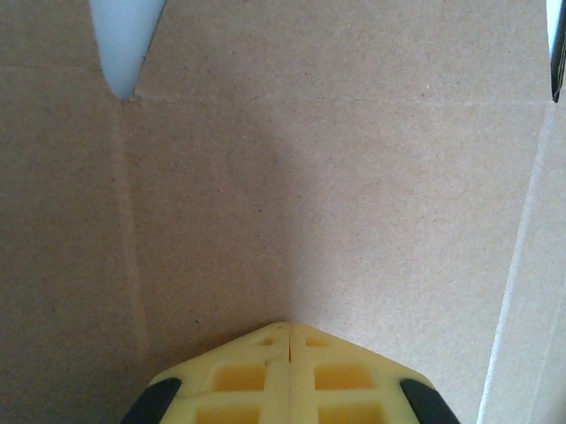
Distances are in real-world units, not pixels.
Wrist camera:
need distance the spot at <156, 314> to the spot at <461, 335>
Round it. Tell me briefly.
Answer:
14 cm
need distance the spot at <447, 22> to the spot at <185, 269>
Round it. Tell me briefly.
Answer:
10 cm
For this image, determine the depth of the spot at <461, 335>. Round it. Tell me briefly.
Answer:
Roughly 16 cm.
camera to the spot at <237, 379> distance pls
Round it. Answer in a sentence.
Answer:
I'd estimate 7 cm.
Please report the distance between the lens and the spot at <296, 383>. Round it. Tell me briefly.
Answer:
Depth: 6 cm.
